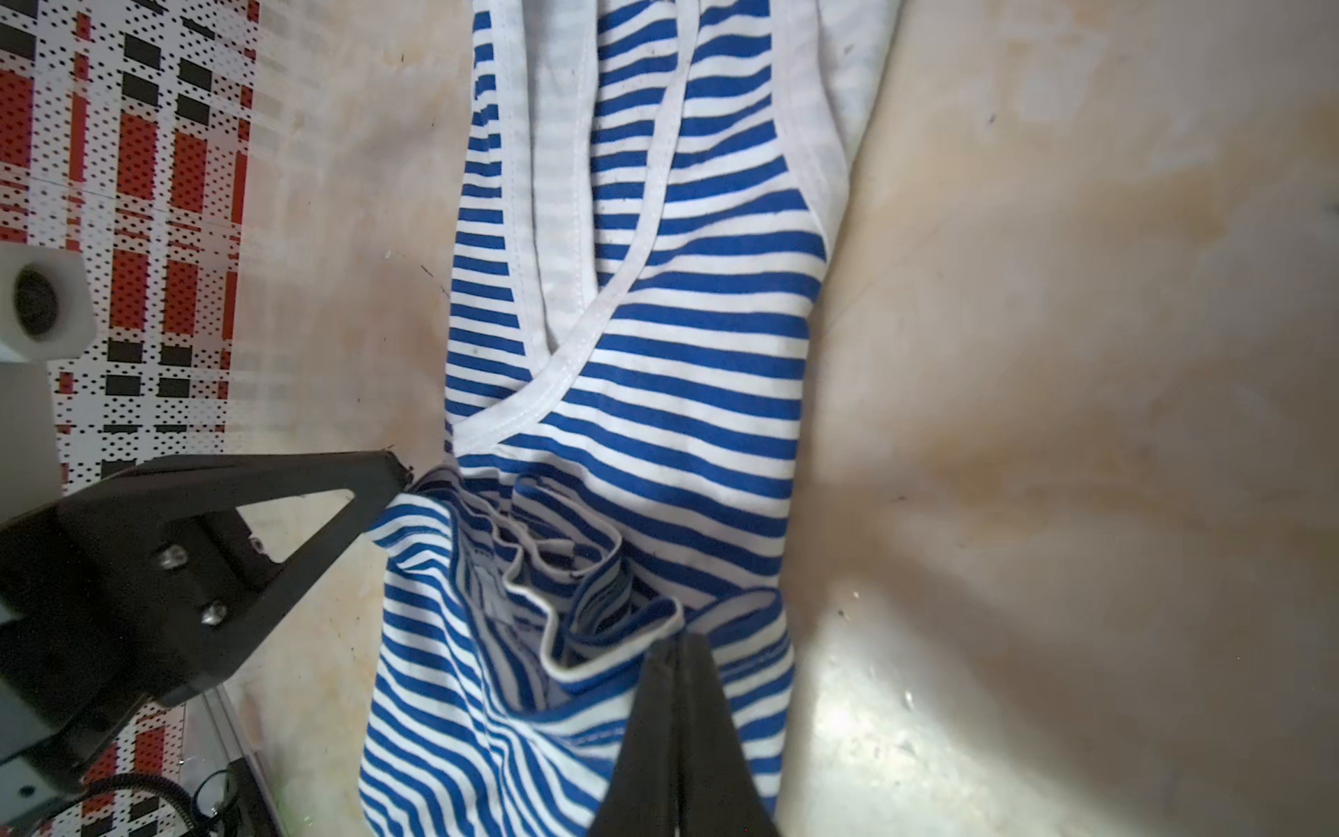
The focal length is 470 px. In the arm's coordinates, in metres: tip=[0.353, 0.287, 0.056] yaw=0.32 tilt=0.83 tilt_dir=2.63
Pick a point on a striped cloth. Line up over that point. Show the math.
Striped cloth: at (593, 530)
Where the gripper would land: (729, 641)
Error right in the image ~ -0.047 m
Error up in the image ~ 0.022 m
Image right, in the arm's axes = (cos(yaw), sin(yaw)) = (cos(0.32), sin(0.32)) = (0.949, 0.315)
Image up, in the arm's axes = (-sin(yaw), cos(yaw)) = (-0.315, 0.949)
Move = error right * image right + error up * image up = -0.047 * (0.949, 0.315) + 0.022 * (-0.315, 0.949) = (-0.052, 0.006) m
Target = tip + move = (0.353, 0.287) + (-0.052, 0.006) = (0.301, 0.293) m
Distance to move = sqrt((-0.052)**2 + 0.006**2) = 0.052 m
Already lined up (within 0.02 m)? 0.052 >= 0.02, so no
